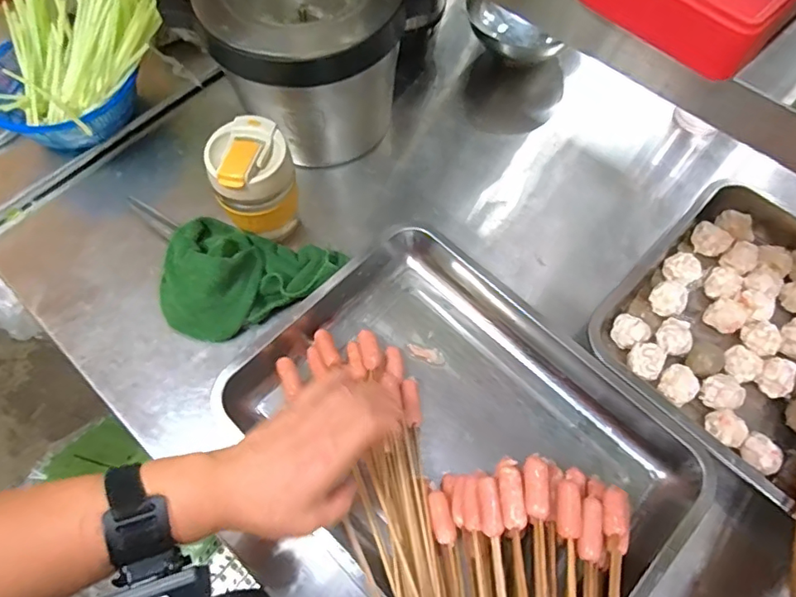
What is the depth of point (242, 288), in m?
0.514
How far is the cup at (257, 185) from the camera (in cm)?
55.3
